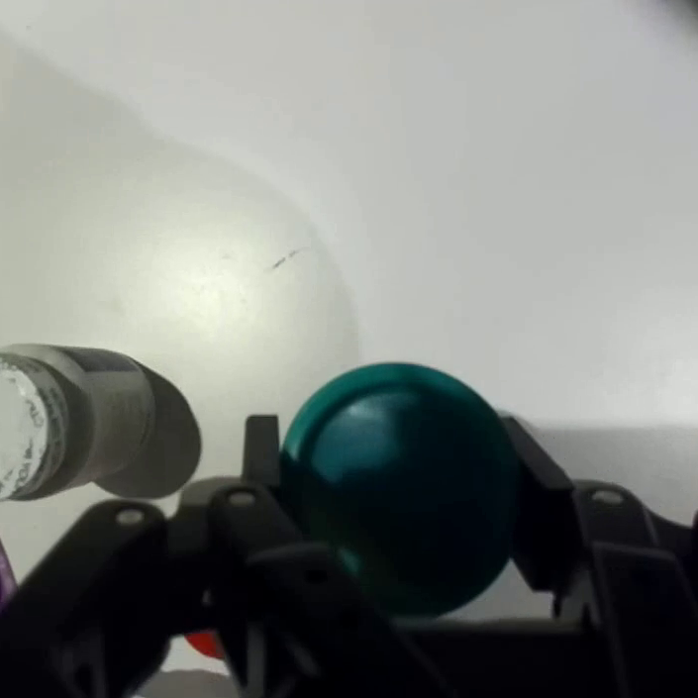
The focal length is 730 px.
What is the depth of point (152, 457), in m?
0.271
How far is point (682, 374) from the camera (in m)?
0.238
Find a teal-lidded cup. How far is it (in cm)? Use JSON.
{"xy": [399, 456], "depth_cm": 15.0}
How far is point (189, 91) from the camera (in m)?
0.273
